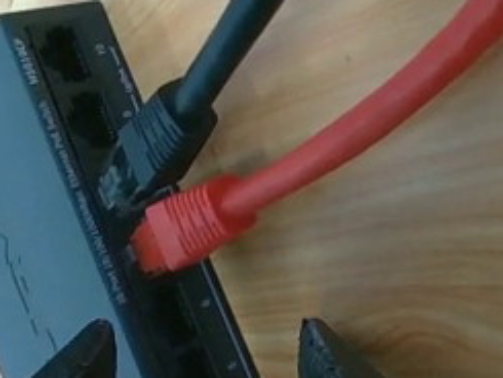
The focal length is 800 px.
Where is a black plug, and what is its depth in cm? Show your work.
Location: (157, 146)
Edges: (121, 129), (182, 176)
Apparent size = √((182 − 121)² + (176 − 129)²) = 77 px
Actual size ≈ 1.4 cm
Depth = focal length × actual size ÷ apparent size = 800 × 1.4 ÷ 77 = 14.5 cm
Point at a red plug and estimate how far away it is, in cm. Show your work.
Location: (185, 224)
Edges: (175, 193), (206, 258)
Apparent size = √((206 − 175)² + (258 − 193)²) = 72 px
Actual size ≈ 1.4 cm
Depth = focal length × actual size ÷ apparent size = 800 × 1.4 ÷ 72 = 15.6 cm
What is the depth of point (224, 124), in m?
0.157
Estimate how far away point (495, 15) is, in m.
0.094
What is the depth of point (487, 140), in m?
0.108
